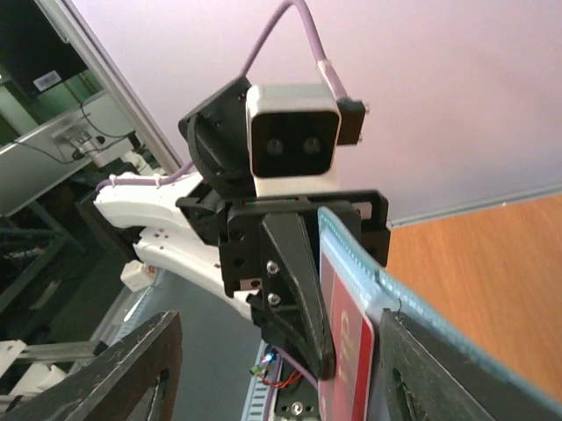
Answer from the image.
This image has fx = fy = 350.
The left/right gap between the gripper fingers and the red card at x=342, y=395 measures 2 cm right.
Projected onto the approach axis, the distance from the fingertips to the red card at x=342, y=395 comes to 1 cm.
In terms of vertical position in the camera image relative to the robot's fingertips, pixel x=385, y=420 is further down.
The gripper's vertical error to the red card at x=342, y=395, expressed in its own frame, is 4 cm down.
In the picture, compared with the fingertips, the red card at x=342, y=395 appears lower.
